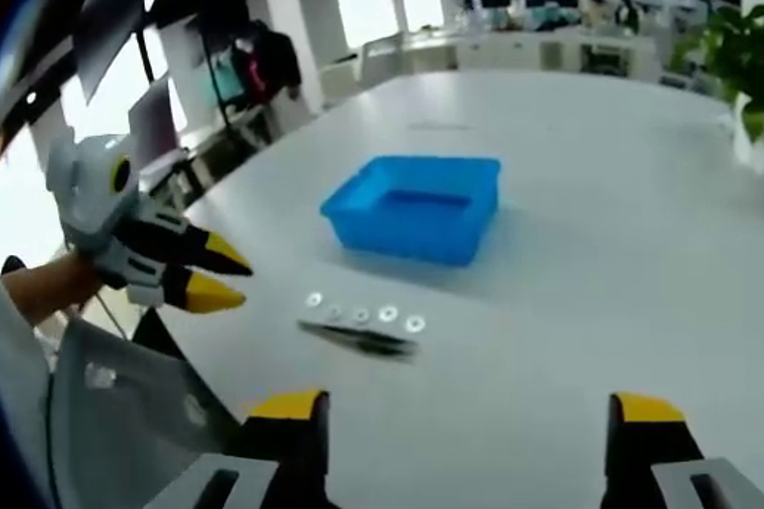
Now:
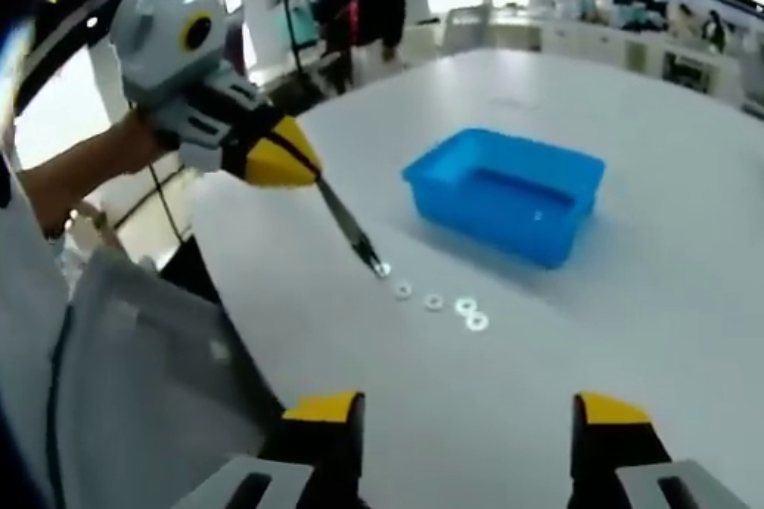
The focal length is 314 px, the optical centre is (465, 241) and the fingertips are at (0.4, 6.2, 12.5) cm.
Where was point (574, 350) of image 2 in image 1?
[498, 333]
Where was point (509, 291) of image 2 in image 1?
[429, 294]
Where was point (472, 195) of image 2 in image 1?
[387, 216]
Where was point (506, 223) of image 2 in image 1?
[418, 235]
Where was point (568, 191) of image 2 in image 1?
[467, 194]
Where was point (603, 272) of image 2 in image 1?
[518, 259]
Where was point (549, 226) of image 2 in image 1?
[455, 229]
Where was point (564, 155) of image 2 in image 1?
[461, 163]
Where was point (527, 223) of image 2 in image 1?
[436, 231]
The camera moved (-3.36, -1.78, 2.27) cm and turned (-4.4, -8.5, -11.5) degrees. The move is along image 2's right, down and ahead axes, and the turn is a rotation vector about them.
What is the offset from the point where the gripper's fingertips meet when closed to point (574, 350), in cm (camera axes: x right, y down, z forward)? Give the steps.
Match in image 1: (498, 333)
Lens distortion: too large to triangulate
Depth by eye ≈ 20.6 cm
Right of the camera ≈ 7.9 cm
Down from the camera ≈ 7.8 cm
From the fingertips = (right, down, depth) - fingertips = (7.9, 7.8, 20.6) - (0.4, 6.2, 12.5) = (7.5, 1.6, 8.1) cm
Between the fingers? no
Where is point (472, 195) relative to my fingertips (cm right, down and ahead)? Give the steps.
Match in image 1: (387, 216)
Lens distortion: too large to triangulate
Depth by eye ≈ 26.1 cm
Right of the camera = (x - centre x) × depth / focal length = (472 - 465) × 26.1 / 314 = 0.6 cm
Down from the camera = (y - centre y) × depth / focal length = (195 - 241) × 26.1 / 314 = -3.8 cm
From the fingertips = (right, down, depth) - fingertips = (0.6, -3.8, 26.1) - (0.4, 6.2, 12.5) = (0.2, -10.0, 13.6) cm
Between the fingers? no
